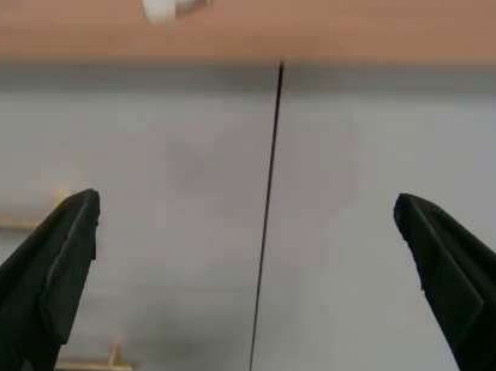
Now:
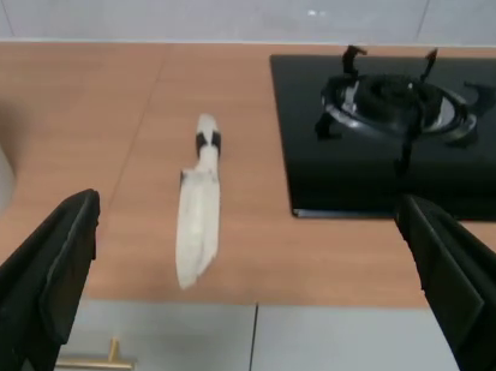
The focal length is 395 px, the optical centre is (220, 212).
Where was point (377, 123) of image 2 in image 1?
out of view
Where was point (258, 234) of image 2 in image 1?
out of view
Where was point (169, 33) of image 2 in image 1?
out of view
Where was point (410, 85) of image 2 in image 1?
out of view
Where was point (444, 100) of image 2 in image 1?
out of view
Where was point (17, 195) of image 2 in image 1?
out of view
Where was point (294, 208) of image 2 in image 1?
out of view
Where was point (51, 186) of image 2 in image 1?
out of view
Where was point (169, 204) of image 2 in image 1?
out of view
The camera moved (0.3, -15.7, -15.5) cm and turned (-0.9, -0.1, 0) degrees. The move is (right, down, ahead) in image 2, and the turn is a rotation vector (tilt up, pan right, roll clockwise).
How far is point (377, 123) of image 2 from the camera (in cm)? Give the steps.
In image 1: out of view, so can't triangulate
Estimated depth ≈ 49.5 cm
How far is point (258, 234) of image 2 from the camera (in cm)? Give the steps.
In image 1: out of view, so can't triangulate
Estimated depth ≈ 36.7 cm
